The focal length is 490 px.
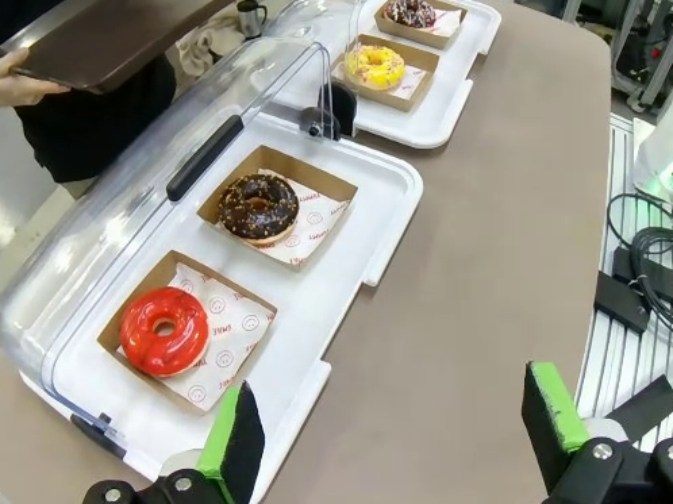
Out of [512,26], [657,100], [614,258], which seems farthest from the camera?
[657,100]

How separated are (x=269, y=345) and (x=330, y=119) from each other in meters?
0.312

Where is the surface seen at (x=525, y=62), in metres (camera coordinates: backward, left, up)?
(-0.980, -0.419, 0.419)

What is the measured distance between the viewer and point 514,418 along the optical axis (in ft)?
1.610

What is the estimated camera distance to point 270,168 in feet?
2.096

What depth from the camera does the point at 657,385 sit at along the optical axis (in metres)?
0.705

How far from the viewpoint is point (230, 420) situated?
11.4 cm

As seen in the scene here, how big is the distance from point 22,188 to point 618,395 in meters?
2.075

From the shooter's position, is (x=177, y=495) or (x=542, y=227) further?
(x=542, y=227)

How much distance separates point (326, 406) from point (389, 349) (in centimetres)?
9.8

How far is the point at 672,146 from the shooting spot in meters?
0.829

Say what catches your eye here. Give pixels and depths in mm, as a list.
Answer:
- yellow donut [375,64]: 798 mm
- red donut [164,329]: 475 mm
- chocolate donut [257,206]: 576 mm

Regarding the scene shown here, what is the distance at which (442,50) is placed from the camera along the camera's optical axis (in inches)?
35.68

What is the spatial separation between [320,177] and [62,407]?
16.21 inches

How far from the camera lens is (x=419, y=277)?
1.935ft

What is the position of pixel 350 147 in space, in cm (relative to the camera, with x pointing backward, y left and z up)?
(-67.2, -2.0, 14.5)

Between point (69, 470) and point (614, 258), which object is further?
point (614, 258)

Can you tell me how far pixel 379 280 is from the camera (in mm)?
561
